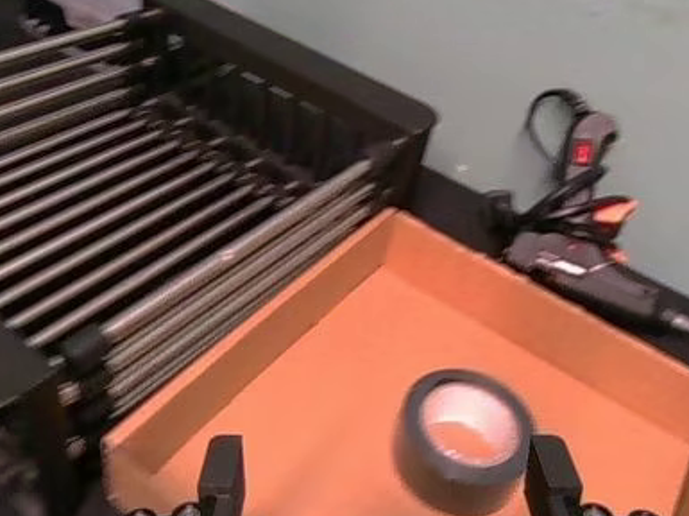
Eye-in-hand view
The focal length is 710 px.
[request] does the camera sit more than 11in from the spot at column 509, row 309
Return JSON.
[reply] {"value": true}
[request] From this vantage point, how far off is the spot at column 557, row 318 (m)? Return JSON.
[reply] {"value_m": 0.353}
